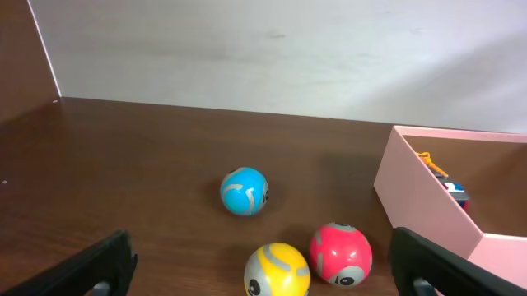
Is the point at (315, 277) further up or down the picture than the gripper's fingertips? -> down
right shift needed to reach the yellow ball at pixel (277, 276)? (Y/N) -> Y
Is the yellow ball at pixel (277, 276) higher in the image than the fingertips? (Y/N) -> N
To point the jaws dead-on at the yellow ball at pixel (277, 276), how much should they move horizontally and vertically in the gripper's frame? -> right: 1.1 cm / down: 11.8 cm
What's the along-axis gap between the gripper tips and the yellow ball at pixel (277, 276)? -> 7.9 cm
